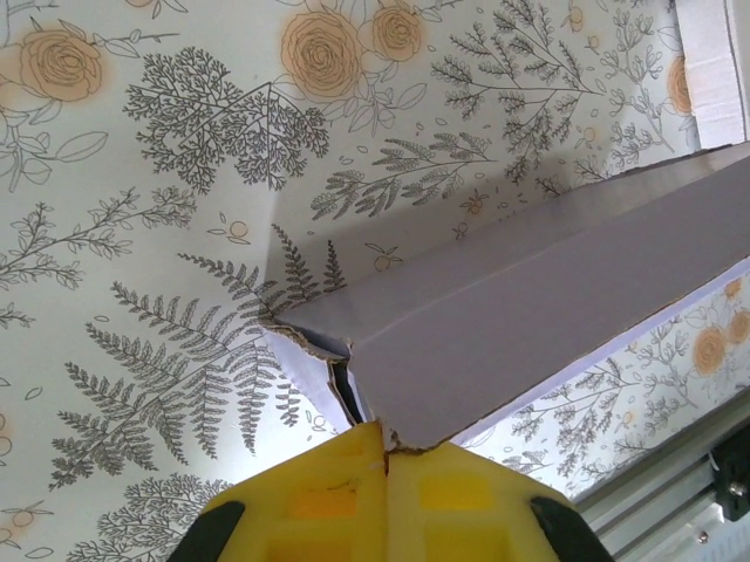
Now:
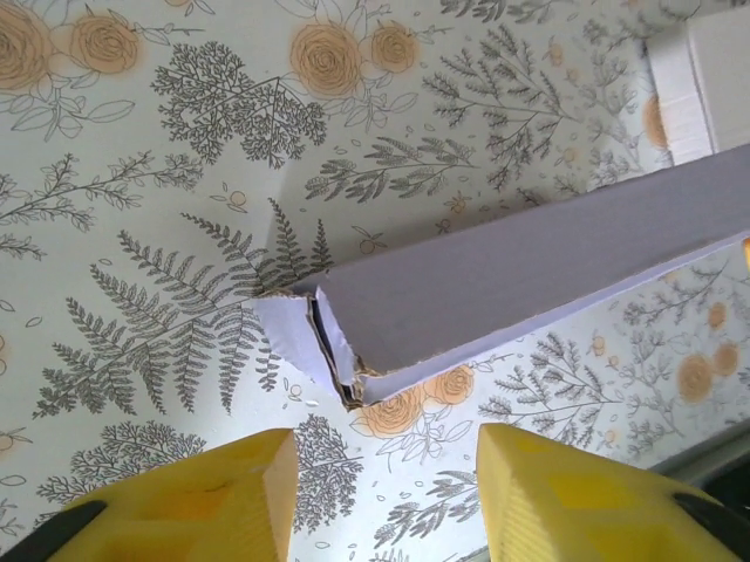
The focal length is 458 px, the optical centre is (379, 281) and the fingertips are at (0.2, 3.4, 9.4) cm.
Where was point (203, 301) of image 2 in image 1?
[213, 345]
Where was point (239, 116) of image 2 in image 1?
[230, 134]
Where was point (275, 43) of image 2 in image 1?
[262, 41]
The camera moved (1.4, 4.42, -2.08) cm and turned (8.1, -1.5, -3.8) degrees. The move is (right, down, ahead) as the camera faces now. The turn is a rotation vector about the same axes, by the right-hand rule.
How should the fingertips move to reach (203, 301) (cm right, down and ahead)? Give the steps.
Match in image 1: (213, 345)
Lens distortion: small
Without the rotation = (213, 345) rotated by (-8.1, 1.5, 3.8) degrees = (216, 401)
Disparity in y = 401 − 301 = 100 px
Pixels from centre = 401 − 281 = 120 px
Depth = (focal length × move down − pixels from centre × move ahead) / disparity = (458 × 4.42 − 120 × (-2.08)) / 100 = (2024.36 − (-249.6)) / 100 = 2273.96 / 100 = 22.7 cm
Right of the camera = (x − centre x) × depth / focal length = (203 − 379) × 22.7 / 458 = -8.7 cm
Down from the camera = (y − centre y) × depth / focal length = (301 − 281) × 22.7 / 458 = 1.0 cm
From the fingertips = (right, down, depth) − fingertips = (-8.7, 1.0, 22.7) − (0.2, 3.4, 9.4) = (-8.9, -2.4, 13.3) cm
Between the fingers? no
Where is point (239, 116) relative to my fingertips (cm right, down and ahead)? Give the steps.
Match in image 1: (230, 134)
Lens distortion: small
Without the rotation = (230, 134) rotated by (-8.1, 1.5, 3.8) degrees = (256, 195)
Disparity in y = 195 − 116 = 79 px
Pixels from centre = 195 − 281 = -86 px
Depth = (focal length × move down − pixels from centre × move ahead) / disparity = (458 × 4.42 − (-86) × (-2.08)) / 79 = (2024.36 − 178.88) / 79 = 1845.48 / 79 = 23.4 cm
Right of the camera = (x − centre x) × depth / focal length = (239 − 379) × 23.4 / 458 = -7.2 cm
Down from the camera = (y − centre y) × depth / focal length = (116 − 281) × 23.4 / 458 = -8.4 cm
From the fingertips = (right, down, depth) − fingertips = (-7.2, -8.4, 23.4) − (0.2, 3.4, 9.4) = (-7.4, -11.8, 14.0) cm
Between the fingers? no
